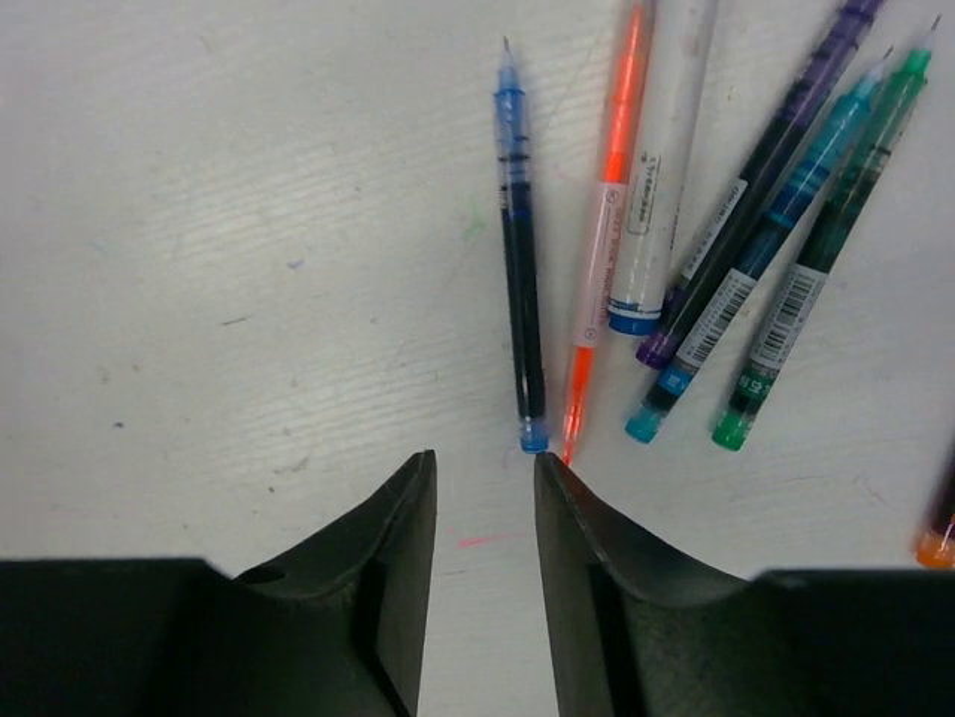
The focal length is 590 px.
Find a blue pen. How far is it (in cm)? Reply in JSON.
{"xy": [851, 112], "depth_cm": 14.9}
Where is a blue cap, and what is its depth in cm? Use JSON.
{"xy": [539, 429], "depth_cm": 19.3}
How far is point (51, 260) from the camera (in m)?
0.210
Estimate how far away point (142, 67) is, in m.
0.183
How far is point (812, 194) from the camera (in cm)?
15.6
